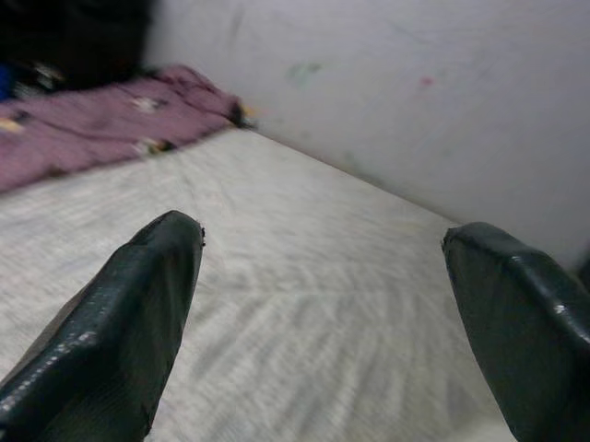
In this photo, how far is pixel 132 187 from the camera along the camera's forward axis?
0.90 m

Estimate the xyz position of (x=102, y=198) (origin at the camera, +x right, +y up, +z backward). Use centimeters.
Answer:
(-42.5, 3.9, -82.7)

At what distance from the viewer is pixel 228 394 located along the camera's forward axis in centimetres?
52.0

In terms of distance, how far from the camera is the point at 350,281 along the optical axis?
2.747 feet

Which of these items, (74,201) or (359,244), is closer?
(74,201)

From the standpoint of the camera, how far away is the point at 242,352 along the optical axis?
1.930 ft

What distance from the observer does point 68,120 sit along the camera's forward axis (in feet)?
3.41

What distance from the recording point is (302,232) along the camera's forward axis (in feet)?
3.13

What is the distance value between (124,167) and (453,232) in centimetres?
100.4

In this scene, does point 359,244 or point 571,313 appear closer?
point 571,313

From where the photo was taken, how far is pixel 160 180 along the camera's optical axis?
3.181ft

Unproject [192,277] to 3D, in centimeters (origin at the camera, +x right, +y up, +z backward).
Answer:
(-2.6, -1.6, -9.5)

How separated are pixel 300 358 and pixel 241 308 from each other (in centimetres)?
13.5

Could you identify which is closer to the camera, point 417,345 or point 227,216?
point 417,345

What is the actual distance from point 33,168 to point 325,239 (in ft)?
2.21

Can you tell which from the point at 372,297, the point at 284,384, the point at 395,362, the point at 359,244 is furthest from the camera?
the point at 359,244

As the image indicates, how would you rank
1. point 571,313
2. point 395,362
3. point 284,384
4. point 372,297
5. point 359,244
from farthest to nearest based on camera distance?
point 359,244, point 372,297, point 395,362, point 284,384, point 571,313

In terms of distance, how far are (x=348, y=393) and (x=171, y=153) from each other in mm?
844

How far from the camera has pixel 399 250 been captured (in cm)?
103.1

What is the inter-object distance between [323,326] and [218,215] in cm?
38.0

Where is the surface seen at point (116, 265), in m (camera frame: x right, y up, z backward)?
(-0.032, -0.009, -0.068)

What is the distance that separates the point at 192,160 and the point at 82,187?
0.34 metres

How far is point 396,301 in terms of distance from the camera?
0.83 meters
